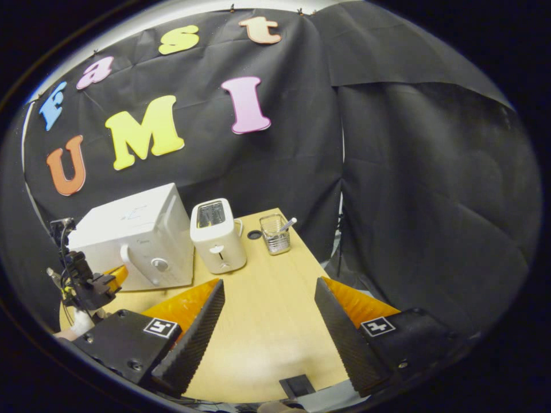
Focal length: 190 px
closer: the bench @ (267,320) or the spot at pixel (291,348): The spot at pixel (291,348).
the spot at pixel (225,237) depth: 18.1 in.
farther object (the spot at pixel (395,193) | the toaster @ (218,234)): The spot at pixel (395,193).
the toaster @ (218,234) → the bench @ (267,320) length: 10.9 in.
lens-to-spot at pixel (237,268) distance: 20.5 in.
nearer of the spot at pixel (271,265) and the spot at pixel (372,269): The spot at pixel (271,265).
